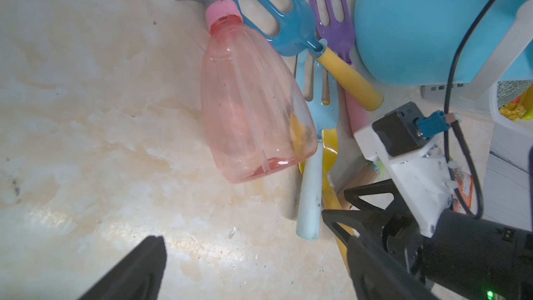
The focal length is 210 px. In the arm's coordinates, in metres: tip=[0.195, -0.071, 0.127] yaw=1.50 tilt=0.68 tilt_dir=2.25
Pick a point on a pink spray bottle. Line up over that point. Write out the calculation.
Pink spray bottle: at (251, 104)
Spot straight below the gripper: (185, 176)
Error right in the image ≈ 0.026 m
Error up in the image ≈ 0.060 m
Image right, in the arm's axes = (cos(yaw), sin(yaw)) = (cos(1.50), sin(1.50)) = (0.071, 0.997)
Image up, in the arm's axes = (-sin(yaw), cos(yaw)) = (-0.997, 0.071)
Move = error right × image right + error up × image up = 0.026 × (0.071, 0.997) + 0.060 × (-0.997, 0.071) = (-0.058, 0.030) m
Goal = tip + move = (0.195, -0.071) + (-0.058, 0.030) = (0.137, -0.041) m
Distance to move = √((-0.058)² + 0.030²) = 0.065 m
Lined up already (within 0.02 m)? 0.065 ≥ 0.02, so no
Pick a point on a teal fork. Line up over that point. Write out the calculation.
Teal fork: at (284, 19)
Spot straight below the gripper: (185, 176)
Error right in the image ≈ 0.104 m
Error up in the image ≈ 0.150 m
Image right, in the arm's axes = (cos(yaw), sin(yaw)) = (cos(1.50), sin(1.50)) = (0.071, 0.997)
Image up, in the arm's axes = (-sin(yaw), cos(yaw)) = (-0.997, 0.071)
Move = error right × image right + error up × image up = 0.104 × (0.071, 0.997) + 0.150 × (-0.997, 0.071) = (-0.142, 0.114) m
Goal = tip + move = (0.195, -0.071) + (-0.142, 0.114) = (0.053, 0.043) m
Distance to move = √((-0.142)² + 0.114²) = 0.182 m
Lined up already (within 0.02 m)? 0.182 ≥ 0.02, so no
